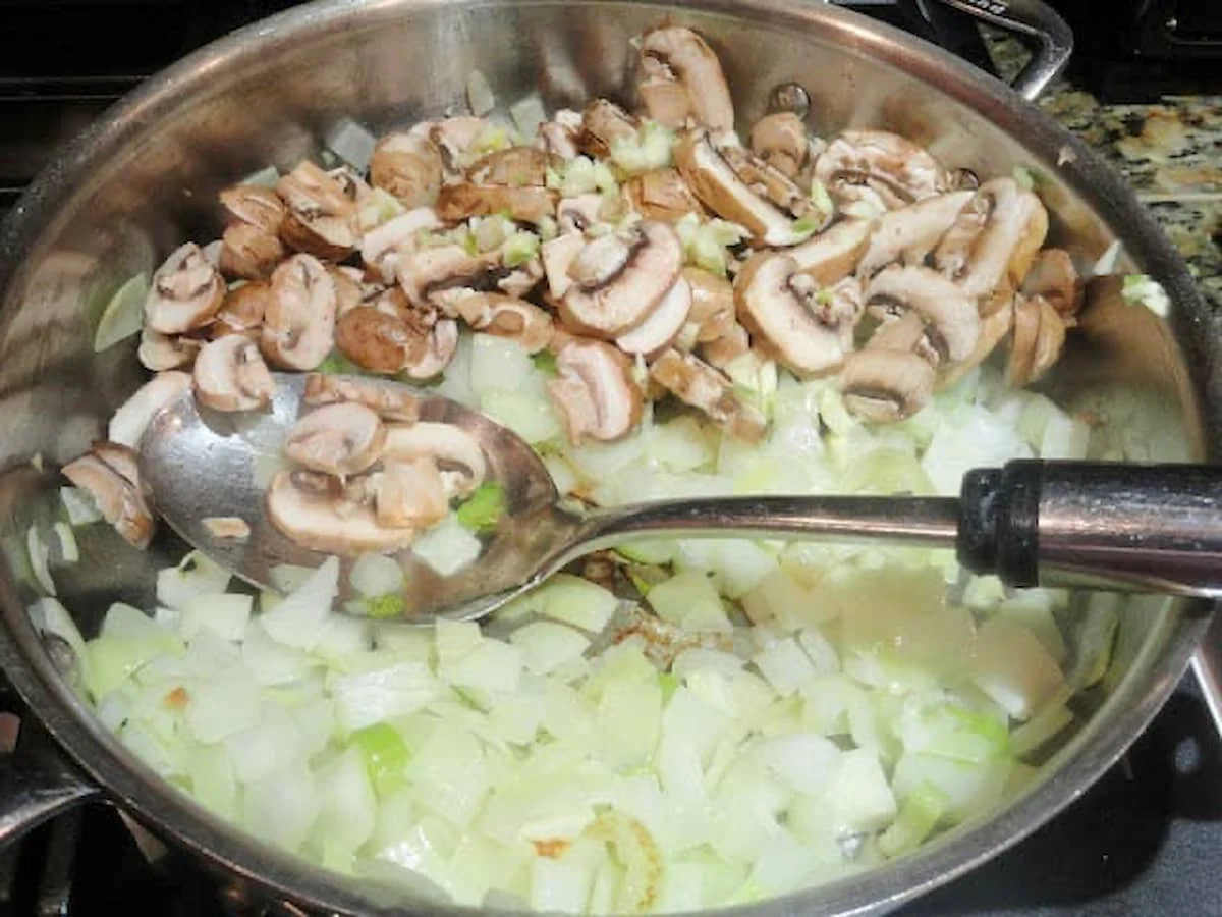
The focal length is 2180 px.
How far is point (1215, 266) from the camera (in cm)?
53.7
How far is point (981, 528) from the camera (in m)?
0.385
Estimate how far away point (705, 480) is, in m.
0.469
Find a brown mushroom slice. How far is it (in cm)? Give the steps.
Pixel: (329, 516)
Opposite edges: (268, 490), (405, 546)
Size in the image = sqrt((405 - 268)^2 + (546 - 490)^2) = 148 px
Physical size: about 3.1 cm
Distance = focal length * physical size / size in the image = 2180 * 3.1 / 148 = 45.7 cm
